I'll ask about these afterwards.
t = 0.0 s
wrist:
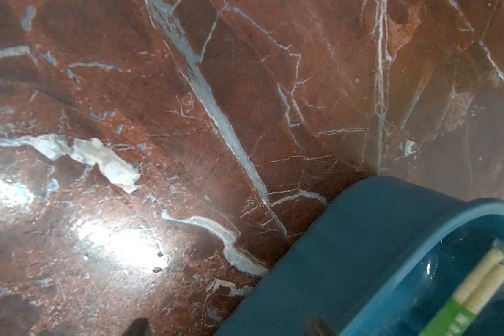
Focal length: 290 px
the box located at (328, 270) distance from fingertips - 69 millimeters
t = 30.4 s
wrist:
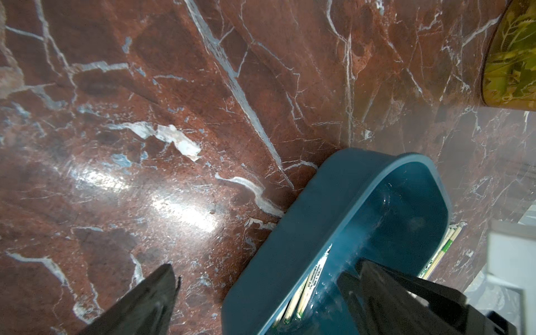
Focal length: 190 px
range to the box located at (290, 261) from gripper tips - 50 millimeters
